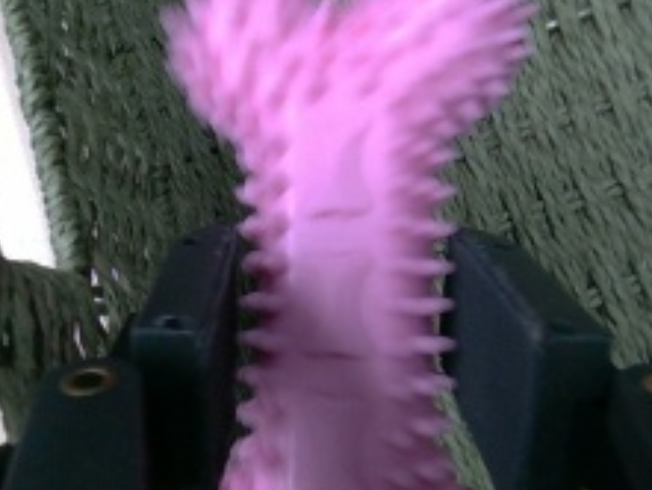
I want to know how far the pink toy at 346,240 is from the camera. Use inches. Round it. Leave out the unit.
3

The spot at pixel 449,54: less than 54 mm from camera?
no

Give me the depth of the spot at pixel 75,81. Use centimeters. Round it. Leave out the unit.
16

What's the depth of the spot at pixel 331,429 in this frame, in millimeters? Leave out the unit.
75

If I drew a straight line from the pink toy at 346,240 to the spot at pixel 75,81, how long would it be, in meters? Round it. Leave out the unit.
0.11

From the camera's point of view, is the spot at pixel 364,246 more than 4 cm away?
yes

